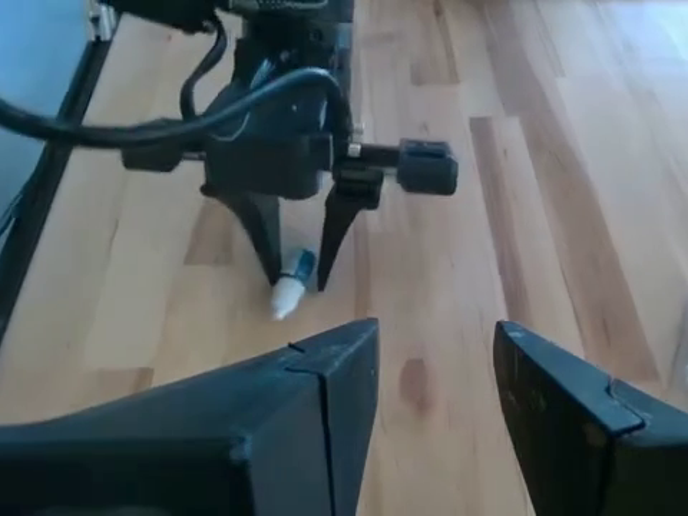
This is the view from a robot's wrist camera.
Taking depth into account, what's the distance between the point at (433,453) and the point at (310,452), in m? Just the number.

0.227

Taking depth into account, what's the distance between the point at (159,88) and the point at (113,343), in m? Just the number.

0.233

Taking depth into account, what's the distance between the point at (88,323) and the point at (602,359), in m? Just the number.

0.328

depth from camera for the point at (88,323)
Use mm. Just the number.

314

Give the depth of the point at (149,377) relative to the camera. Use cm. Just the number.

29.3

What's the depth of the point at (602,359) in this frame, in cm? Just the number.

27.6

